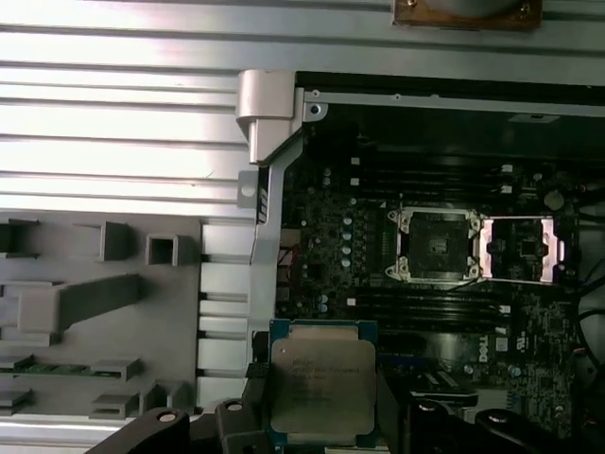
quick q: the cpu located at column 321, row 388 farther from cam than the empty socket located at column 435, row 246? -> No
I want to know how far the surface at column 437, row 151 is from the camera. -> Roughly 366 mm
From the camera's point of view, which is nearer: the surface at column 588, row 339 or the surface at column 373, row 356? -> The surface at column 373, row 356
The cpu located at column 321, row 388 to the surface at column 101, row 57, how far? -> Roughly 423 mm
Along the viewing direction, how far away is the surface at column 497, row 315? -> Roughly 365 mm
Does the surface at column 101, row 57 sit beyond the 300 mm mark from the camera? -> Yes
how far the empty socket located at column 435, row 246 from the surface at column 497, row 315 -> Roughly 90 mm
